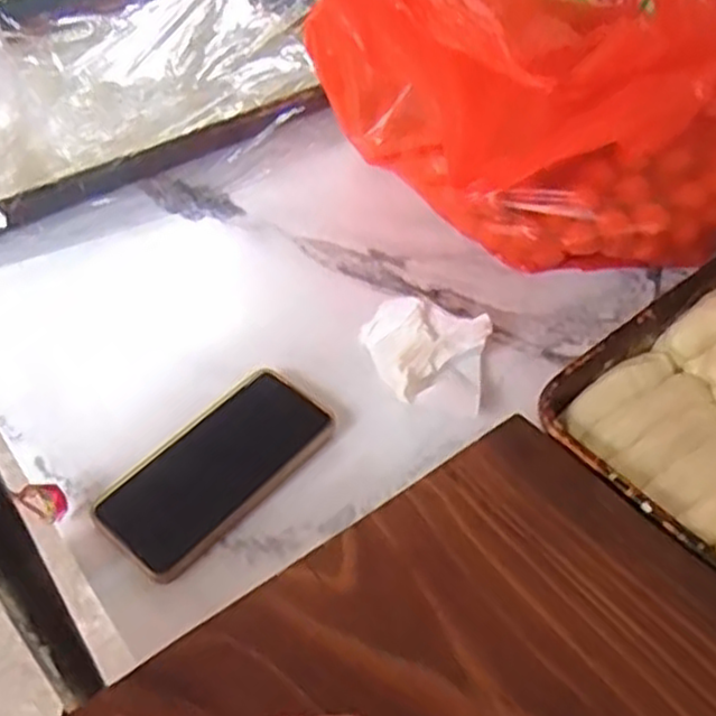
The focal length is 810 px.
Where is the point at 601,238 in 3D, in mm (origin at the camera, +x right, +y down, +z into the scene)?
(202, -99, 669)

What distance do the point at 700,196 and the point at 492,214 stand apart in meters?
0.176

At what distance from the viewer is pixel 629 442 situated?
55.3 centimetres

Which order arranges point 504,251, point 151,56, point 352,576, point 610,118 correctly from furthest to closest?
1. point 151,56
2. point 504,251
3. point 610,118
4. point 352,576

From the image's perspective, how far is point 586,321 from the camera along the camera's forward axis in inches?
26.03

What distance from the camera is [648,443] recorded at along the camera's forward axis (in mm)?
551

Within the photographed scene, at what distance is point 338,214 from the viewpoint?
798mm

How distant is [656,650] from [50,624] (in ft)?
1.125

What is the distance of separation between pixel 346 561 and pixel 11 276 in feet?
1.438

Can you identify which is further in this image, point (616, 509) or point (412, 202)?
point (412, 202)

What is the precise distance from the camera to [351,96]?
0.761 m

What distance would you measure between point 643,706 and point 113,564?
12.50 inches

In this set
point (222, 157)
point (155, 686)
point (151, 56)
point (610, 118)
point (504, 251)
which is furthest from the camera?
point (151, 56)

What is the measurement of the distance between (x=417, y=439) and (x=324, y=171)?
1.126 feet

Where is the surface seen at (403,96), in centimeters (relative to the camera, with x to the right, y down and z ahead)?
(4.2, -23.8, 73.2)

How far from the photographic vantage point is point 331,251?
72.7 centimetres

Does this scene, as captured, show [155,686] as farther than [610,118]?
No

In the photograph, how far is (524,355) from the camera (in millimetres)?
640

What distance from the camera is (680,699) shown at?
412mm

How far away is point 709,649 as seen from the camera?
0.428 metres

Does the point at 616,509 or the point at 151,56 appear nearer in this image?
the point at 616,509

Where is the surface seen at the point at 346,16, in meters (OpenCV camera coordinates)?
(-0.010, -0.299, 0.702)

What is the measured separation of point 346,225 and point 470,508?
1.282ft
